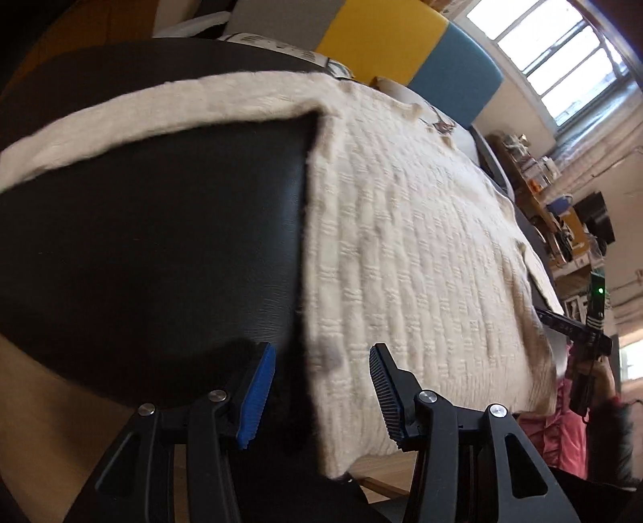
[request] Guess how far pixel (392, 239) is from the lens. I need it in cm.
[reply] 18.2 centimetres
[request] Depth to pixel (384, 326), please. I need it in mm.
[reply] 152 millimetres
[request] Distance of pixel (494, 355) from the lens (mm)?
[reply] 182 millimetres
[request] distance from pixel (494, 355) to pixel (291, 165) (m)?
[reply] 0.249 metres
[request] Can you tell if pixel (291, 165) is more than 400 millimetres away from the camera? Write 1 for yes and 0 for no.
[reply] 0
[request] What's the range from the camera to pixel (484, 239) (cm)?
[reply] 24.6 centimetres
